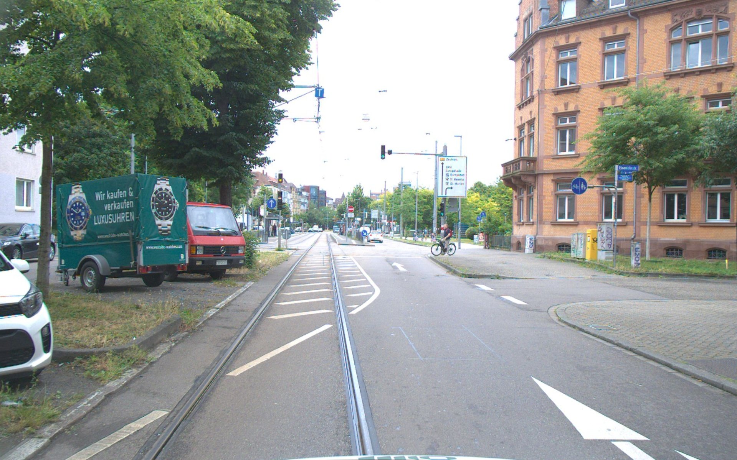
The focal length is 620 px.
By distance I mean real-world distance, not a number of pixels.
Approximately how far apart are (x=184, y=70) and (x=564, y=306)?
8612 mm

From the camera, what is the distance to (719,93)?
100 ft

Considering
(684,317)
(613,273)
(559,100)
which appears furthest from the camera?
(559,100)

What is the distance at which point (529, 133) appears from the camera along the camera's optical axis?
3890cm

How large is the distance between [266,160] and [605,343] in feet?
39.3

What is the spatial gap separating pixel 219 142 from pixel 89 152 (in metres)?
40.4

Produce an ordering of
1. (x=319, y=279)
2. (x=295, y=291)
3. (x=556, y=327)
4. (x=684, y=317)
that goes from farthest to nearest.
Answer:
1. (x=319, y=279)
2. (x=295, y=291)
3. (x=684, y=317)
4. (x=556, y=327)

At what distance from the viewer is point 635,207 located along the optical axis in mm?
33265

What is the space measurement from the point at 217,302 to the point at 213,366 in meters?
5.12

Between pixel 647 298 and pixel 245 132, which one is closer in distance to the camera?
pixel 647 298

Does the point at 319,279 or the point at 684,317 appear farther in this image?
the point at 319,279

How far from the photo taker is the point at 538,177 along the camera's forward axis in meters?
37.1

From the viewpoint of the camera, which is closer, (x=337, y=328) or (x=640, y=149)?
(x=337, y=328)

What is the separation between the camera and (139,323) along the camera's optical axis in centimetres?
848

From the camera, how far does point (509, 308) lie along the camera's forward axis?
1206cm

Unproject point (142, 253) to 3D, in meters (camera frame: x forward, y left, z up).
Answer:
(12.48, 4.68, -0.52)

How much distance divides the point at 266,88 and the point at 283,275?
5438 millimetres

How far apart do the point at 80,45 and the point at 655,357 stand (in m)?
8.14

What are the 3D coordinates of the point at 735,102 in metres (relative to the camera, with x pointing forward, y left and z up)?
(21.30, -12.41, 4.07)

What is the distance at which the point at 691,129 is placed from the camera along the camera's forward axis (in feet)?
78.0

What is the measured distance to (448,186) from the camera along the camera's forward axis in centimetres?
3762

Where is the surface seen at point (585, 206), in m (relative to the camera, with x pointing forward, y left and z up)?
(35.07, -11.95, 1.09)

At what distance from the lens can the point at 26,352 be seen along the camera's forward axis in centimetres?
534
